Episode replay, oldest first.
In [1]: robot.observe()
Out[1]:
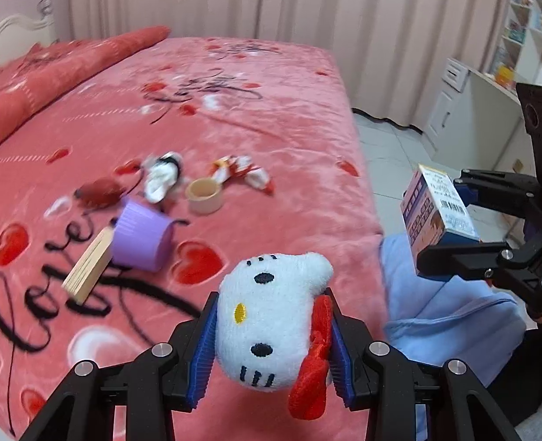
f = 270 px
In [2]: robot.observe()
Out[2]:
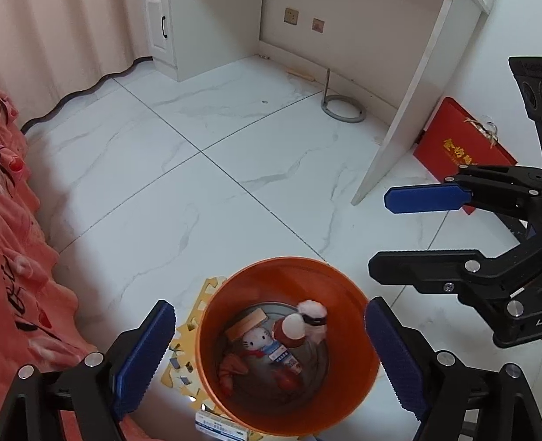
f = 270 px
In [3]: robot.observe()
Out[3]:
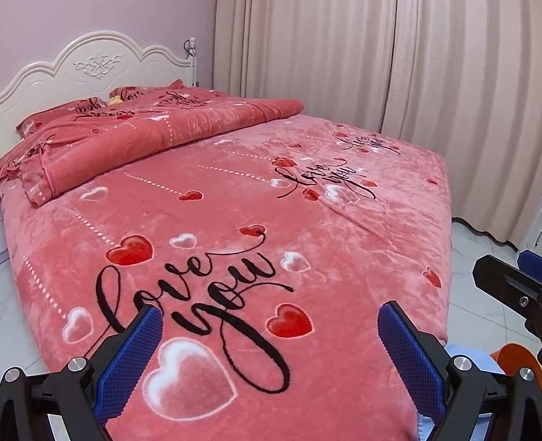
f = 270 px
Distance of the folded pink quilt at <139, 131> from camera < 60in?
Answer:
yes
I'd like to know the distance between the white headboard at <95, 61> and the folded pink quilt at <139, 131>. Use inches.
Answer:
51.4in
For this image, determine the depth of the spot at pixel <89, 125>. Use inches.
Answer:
The camera is 36.7in from the spot at pixel <89, 125>.
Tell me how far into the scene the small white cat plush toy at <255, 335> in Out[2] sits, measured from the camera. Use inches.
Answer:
20.0in or so.
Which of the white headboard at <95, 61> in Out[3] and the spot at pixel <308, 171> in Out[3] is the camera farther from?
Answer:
the white headboard at <95, 61> in Out[3]
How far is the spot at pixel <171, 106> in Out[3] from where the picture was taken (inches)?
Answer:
About 52.9in.
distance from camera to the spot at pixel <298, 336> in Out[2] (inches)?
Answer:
Approximately 18.2in.
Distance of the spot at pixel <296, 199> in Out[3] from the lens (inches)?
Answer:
25.5in, roughly.
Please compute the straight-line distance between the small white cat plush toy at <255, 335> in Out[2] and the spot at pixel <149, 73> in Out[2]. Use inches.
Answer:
I'd say 56.4in.
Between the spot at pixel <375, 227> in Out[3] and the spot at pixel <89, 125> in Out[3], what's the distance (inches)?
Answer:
It comes to 46.0in.
